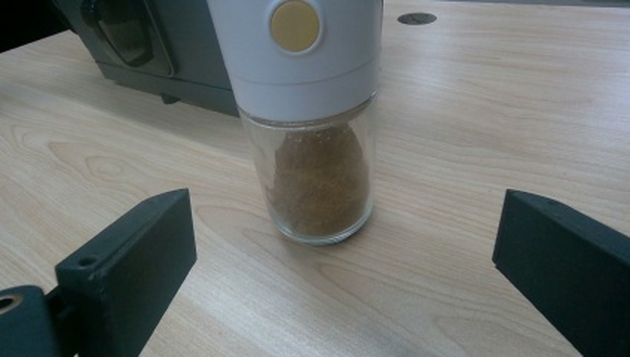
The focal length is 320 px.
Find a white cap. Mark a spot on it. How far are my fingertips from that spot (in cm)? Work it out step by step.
Where the fingertips would meet: at (339, 197), depth ~ 11.2 cm
White cap: at (300, 45), depth ~ 9.1 cm
Forward = object depth - fingertip depth = 9.1 - 11.2 = -2.1 cm
Right of the fingertips ~ -1.3 cm
Down from the fingertips ~ -4.4 cm
Total distance = sqrt(forward**2 + right**2 + down**2) = sqrt((-2.1)**2 + (-1.3)**2 + (-4.4)**2) = 5.0 cm
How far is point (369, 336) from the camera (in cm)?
12.9
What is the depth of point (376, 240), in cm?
16.4
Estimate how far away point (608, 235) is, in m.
0.07
